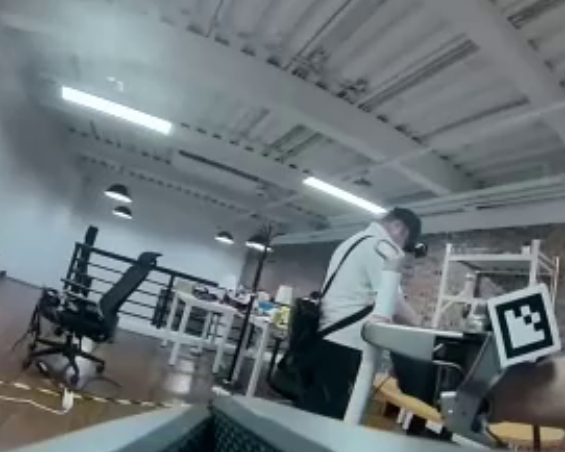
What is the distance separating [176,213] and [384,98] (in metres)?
3.70

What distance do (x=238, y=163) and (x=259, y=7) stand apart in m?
2.84

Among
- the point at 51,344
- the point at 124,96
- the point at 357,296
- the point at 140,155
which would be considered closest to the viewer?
the point at 357,296

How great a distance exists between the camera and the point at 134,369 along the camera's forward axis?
2.71 m

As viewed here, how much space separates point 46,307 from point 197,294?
7.090 feet

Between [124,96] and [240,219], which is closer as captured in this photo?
[124,96]

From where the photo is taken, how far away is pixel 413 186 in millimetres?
4731

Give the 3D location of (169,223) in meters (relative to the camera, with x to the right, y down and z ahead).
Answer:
(-1.917, -0.046, 5.136)

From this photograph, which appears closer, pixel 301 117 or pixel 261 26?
pixel 261 26

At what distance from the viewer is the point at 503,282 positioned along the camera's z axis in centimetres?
364.0

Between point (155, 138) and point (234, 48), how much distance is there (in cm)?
265.1

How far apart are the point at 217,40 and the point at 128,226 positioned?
136.80 inches

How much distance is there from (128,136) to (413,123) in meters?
4.31

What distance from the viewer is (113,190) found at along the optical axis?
4.77 m

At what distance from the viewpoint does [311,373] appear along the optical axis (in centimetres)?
145.0

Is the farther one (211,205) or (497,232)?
(211,205)

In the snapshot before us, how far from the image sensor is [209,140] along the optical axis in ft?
15.60

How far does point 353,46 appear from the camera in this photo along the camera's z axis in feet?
8.38

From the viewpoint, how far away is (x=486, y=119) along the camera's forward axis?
299.3cm

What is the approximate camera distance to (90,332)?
2151 millimetres

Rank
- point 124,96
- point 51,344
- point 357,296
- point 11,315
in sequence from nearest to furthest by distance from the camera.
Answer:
1. point 357,296
2. point 51,344
3. point 11,315
4. point 124,96

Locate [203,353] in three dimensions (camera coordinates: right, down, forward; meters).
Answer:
(-1.110, 1.865, 4.252)

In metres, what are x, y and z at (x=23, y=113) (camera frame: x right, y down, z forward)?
(-3.690, -1.728, 3.500)
